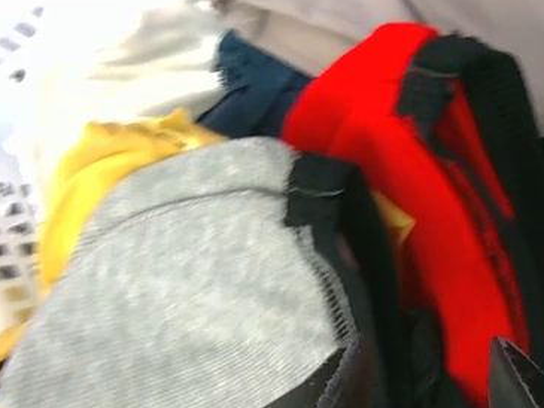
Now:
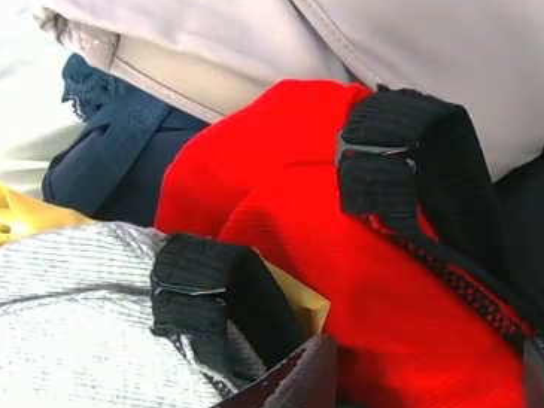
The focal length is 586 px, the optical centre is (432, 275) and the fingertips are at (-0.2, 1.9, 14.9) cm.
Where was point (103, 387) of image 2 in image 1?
[234, 274]
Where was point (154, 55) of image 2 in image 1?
[291, 30]
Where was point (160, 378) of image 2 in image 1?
[280, 267]
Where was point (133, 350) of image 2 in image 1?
[264, 241]
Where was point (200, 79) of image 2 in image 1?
[323, 48]
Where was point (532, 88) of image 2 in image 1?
out of view
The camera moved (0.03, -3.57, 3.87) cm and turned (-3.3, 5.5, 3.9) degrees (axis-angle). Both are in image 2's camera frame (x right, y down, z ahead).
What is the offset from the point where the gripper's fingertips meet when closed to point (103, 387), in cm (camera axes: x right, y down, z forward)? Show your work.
Same point in image 1: (234, 274)
Lens distortion: small
Without the rotation = (234, 274) rotated by (3.3, -5.5, -3.9) degrees = (168, 256)
Shift in y = 256 − 387 = -131 px
Pixels from centre = 256 − 275 = -19 px
Depth = (focal length × move down − pixels from centre × move ahead) / shift = (586 × (-3.57) − (-19) × 3.87) / (-131) = (-2092.02 − (-73.53)) / (-131) = -2018.49 / (-131) = 15.4 cm
Right of the camera = (x − centre x) × depth / focal length = (103 − 432) × 15.4 / 586 = -8.6 cm
Down from the camera = (y − centre y) × depth / focal length = (387 − 275) × 15.4 / 586 = 2.9 cm
From the fingertips = (right, down, depth) − fingertips = (-8.6, 2.9, 15.4) − (-0.2, 1.9, 14.9) = (-8.4, 1.0, 0.5) cm
Between the fingers? no
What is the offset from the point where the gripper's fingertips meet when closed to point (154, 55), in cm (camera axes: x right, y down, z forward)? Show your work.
Same point in image 1: (291, 30)
Lens distortion: small
Without the rotation = (291, 30) rotated by (3.3, -5.5, -3.9) degrees = (207, -6)
Shift in y = -6 − 55 = -61 px
Pixels from centre = -6 − 275 = -281 px
Depth = (focal length × move down − pixels from centre × move ahead) / shift = (586 × (-3.57) − (-281) × 3.87) / (-61) = (-2092.02 − (-1087.47)) / (-61) = -1004.55 / (-61) = 16.5 cm
Right of the camera = (x − centre x) × depth / focal length = (154 − 432) × 16.5 / 586 = -7.8 cm
Down from the camera = (y − centre y) × depth / focal length = (55 − 275) × 16.5 / 586 = -6.2 cm
From the fingertips = (right, down, depth) − fingertips = (-7.8, -6.2, 16.5) − (-0.2, 1.9, 14.9) = (-7.6, -8.1, 1.6) cm
Between the fingers? no
